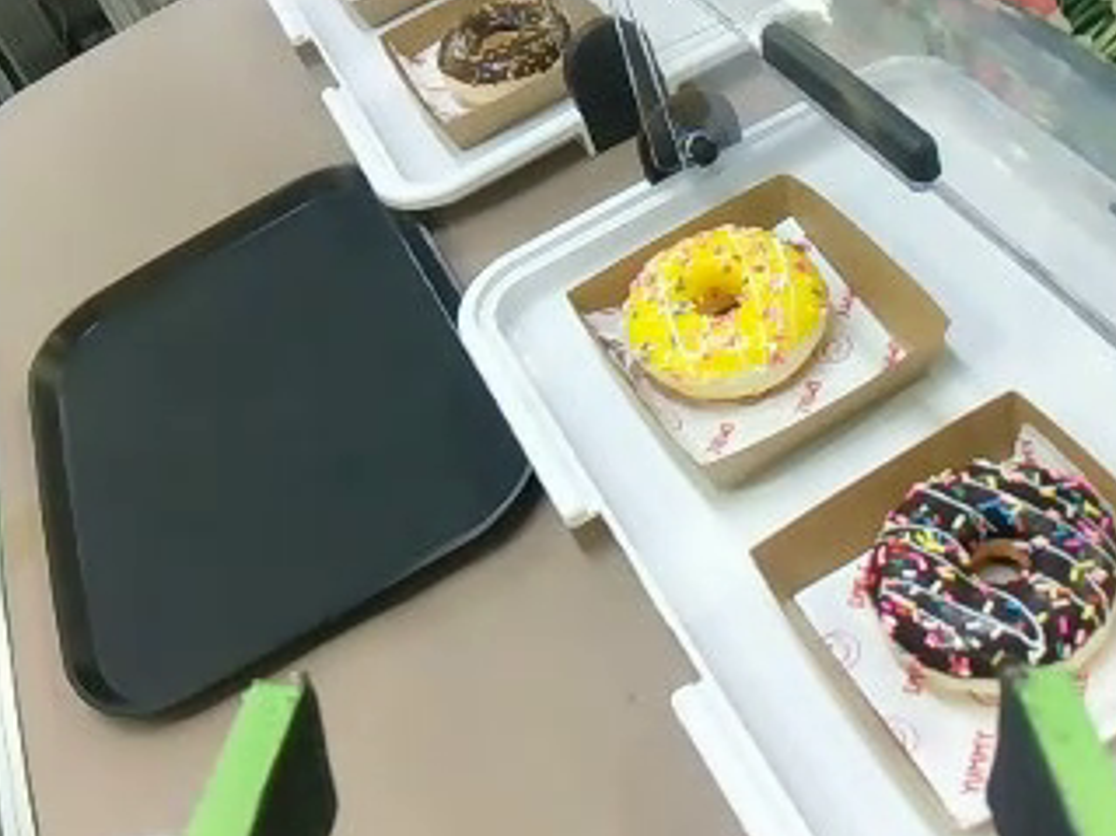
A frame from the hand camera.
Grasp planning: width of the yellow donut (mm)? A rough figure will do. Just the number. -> 94
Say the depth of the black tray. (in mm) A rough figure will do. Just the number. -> 653
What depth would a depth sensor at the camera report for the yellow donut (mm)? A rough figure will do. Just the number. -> 586
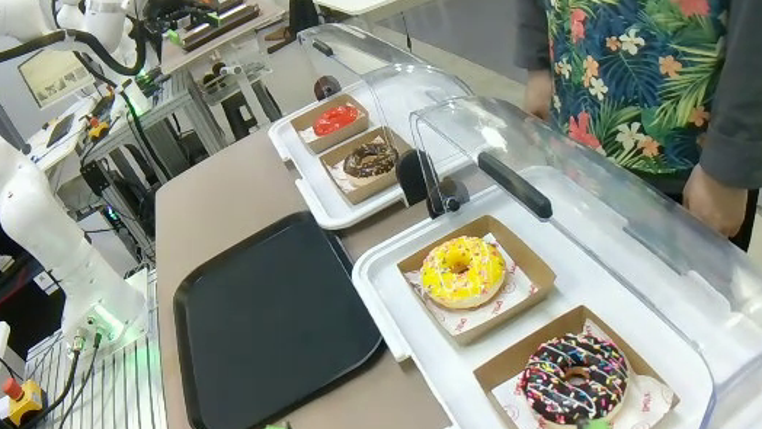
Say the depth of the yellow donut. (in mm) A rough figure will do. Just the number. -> 585
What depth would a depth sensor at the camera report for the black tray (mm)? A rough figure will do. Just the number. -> 653
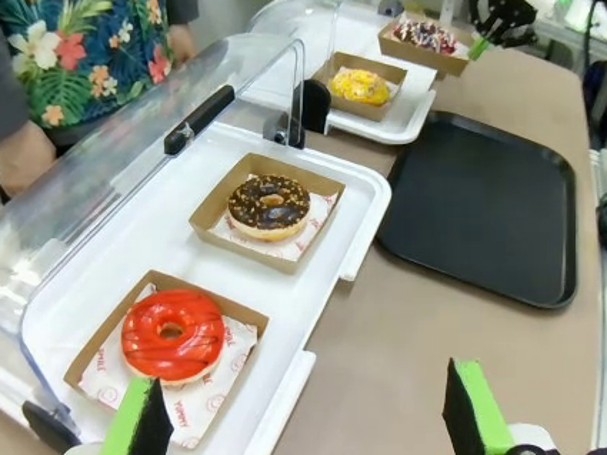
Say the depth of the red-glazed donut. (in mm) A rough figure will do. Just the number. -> 458
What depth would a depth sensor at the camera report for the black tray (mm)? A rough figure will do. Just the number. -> 644
